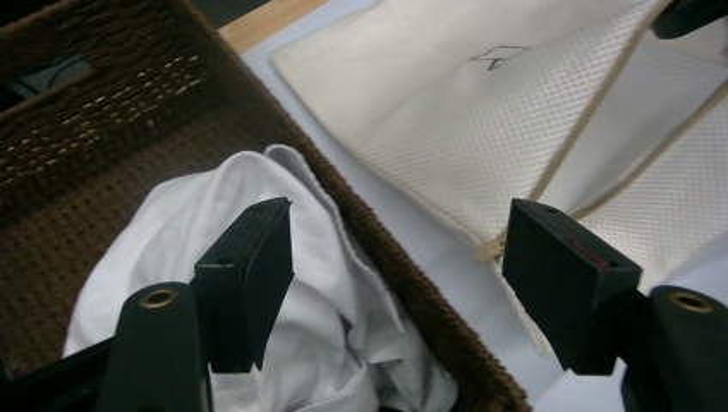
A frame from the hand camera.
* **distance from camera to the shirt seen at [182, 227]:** 199 millimetres
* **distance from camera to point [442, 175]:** 257 millimetres
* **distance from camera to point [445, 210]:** 258 millimetres
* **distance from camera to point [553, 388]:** 249 millimetres
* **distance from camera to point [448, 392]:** 218 millimetres
